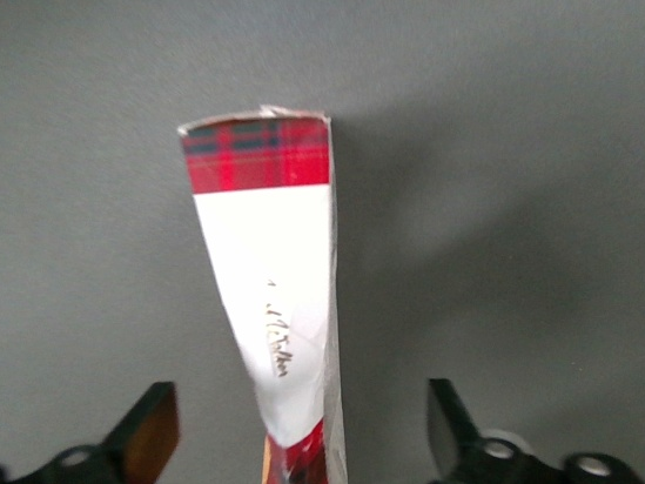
Estimate how far from the lens pixel <369, 391> is. A rough figure will do.
=> 247 millimeters
Estimate how far from the lens pixel <381, 255> is. A rough figure will do.
=> 228 millimeters
Estimate how far from the lens pixel <600, 99> is. A rough figure will do.
=> 204 millimeters
Estimate how far from the lens pixel <436, 82> is. A rough figure will do.
=> 207 millimeters
Estimate how far from the lens pixel <441, 45> is. A rough figure will do.
=> 203 millimeters
Estimate how far from the lens pixel <370, 52> is. A rough figure will do.
=> 205 millimeters
What's the camera's distance to pixel <148, 458>? A rough figure will do.
=> 128 millimeters
